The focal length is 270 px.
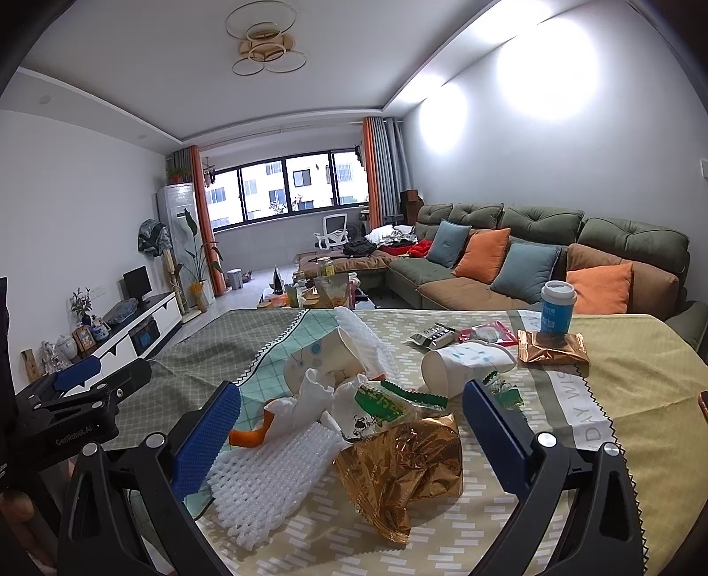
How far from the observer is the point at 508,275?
1362 millimetres

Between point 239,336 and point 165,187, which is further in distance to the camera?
point 165,187

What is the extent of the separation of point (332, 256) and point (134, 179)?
261.4 cm

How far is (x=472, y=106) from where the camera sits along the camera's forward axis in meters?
1.855

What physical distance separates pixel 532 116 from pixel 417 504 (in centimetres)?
224.7

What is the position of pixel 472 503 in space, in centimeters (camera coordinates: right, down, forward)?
(8.8, 14.1, 14.2)

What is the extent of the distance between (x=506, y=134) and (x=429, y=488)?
2393 mm

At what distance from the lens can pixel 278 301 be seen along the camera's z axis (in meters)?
1.432

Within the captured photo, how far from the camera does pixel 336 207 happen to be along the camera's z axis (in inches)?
185.33

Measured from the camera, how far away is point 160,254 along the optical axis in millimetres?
2614

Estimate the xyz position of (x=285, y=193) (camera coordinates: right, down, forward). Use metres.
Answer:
(-1.191, -2.047, 4.601)

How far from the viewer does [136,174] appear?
2180 mm

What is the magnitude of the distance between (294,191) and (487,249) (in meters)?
3.974

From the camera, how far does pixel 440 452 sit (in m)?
0.154

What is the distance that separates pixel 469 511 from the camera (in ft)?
0.445

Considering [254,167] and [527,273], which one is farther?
[254,167]
